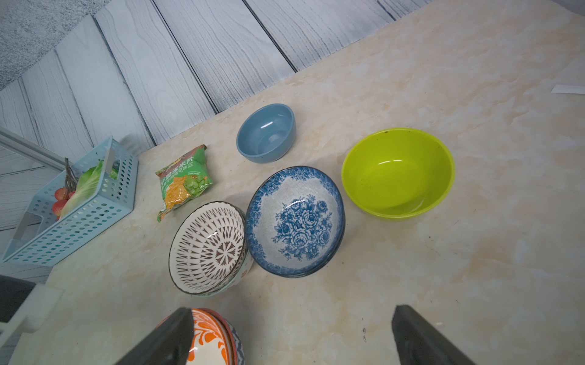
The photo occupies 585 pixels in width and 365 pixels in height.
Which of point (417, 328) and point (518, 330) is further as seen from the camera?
point (518, 330)

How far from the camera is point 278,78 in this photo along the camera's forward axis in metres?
0.496

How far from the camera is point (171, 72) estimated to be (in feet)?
1.540

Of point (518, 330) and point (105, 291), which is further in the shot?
point (105, 291)

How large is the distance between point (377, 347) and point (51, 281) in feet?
2.322

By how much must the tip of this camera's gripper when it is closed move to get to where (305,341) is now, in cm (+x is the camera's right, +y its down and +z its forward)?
(1.7, 10.6, 13.4)

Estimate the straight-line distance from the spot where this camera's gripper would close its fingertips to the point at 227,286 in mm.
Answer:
165

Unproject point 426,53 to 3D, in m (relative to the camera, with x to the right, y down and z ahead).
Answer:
(0.234, -0.219, 0.350)

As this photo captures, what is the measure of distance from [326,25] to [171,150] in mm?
463

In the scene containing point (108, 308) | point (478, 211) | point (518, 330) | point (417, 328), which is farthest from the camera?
point (108, 308)

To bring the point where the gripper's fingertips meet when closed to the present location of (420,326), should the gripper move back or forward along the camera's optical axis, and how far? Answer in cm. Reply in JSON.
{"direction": "back", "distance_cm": 1.8}

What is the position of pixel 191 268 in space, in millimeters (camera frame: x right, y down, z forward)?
(-130, 96, 272)

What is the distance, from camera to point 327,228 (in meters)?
0.238

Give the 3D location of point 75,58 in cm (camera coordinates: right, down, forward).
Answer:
(-46.0, -26.6, 44.1)

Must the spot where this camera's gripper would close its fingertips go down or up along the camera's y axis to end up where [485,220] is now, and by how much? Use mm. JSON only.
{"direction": "up", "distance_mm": 21}

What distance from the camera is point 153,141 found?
1.941 ft

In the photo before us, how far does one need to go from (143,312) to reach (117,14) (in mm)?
514

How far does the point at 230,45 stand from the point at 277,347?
520mm

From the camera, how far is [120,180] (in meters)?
0.481

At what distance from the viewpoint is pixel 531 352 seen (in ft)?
0.544

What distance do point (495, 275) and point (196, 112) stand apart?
2.042 ft

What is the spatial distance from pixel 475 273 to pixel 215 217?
30.6cm

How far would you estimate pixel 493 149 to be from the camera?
24.3cm

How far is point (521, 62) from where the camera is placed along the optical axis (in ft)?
0.915

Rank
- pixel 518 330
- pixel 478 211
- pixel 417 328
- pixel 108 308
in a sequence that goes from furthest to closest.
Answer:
pixel 108 308, pixel 478 211, pixel 518 330, pixel 417 328

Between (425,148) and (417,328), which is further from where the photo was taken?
(425,148)

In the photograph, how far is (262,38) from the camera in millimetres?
439
